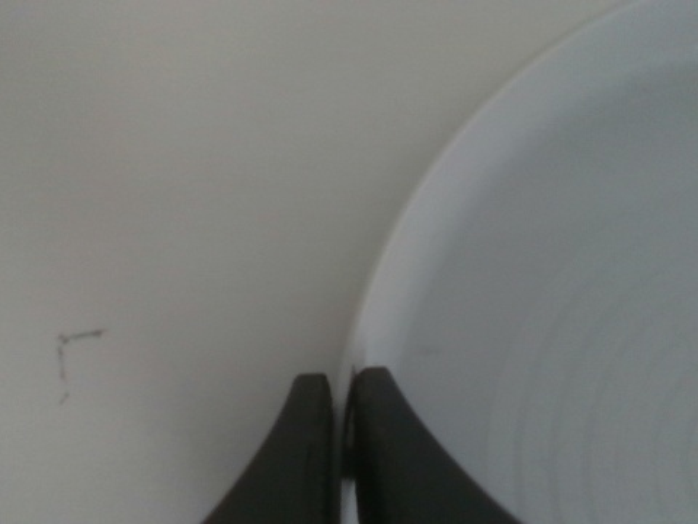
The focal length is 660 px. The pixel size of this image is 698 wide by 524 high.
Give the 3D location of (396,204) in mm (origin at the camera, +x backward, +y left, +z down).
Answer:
(-144, -10, -13)

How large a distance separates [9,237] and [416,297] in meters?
0.084

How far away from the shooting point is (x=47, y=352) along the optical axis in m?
0.131

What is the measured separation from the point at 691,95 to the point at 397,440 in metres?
0.106

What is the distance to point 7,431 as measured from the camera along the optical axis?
0.424 ft

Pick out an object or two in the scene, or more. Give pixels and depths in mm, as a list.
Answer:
- grey bowl [586,291]: 141 mm

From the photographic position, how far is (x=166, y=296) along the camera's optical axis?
0.444ft

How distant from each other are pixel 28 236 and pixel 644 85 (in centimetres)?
13.3

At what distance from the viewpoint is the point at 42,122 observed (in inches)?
5.23

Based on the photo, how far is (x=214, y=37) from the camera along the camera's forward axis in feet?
0.458

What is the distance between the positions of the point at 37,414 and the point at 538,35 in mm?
135

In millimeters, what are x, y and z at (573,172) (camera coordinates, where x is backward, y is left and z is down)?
(-142, -48, -19)

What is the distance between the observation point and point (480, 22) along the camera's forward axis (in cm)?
15.1

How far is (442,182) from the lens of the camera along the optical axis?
0.458 feet

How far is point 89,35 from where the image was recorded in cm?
13.5
